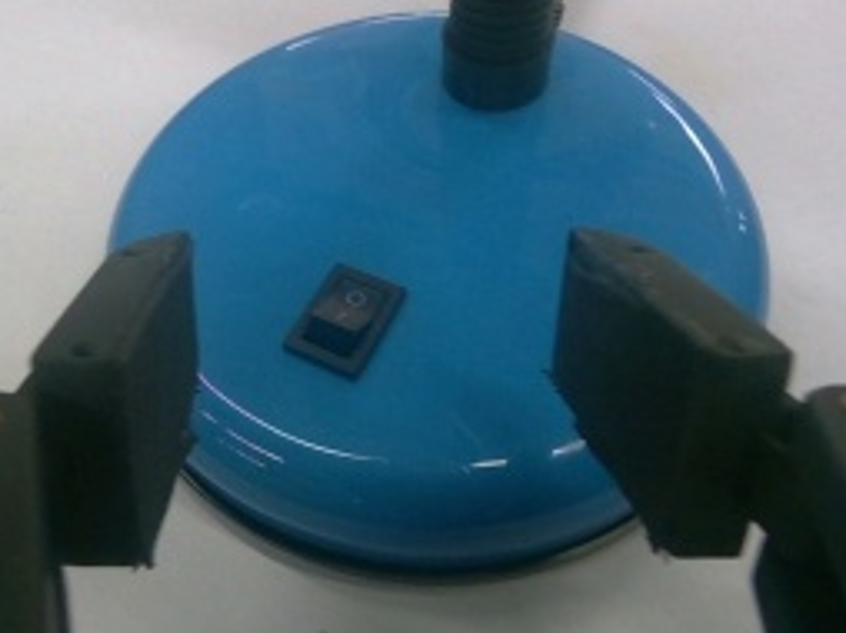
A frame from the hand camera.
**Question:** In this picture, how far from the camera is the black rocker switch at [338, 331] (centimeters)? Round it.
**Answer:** 13cm.

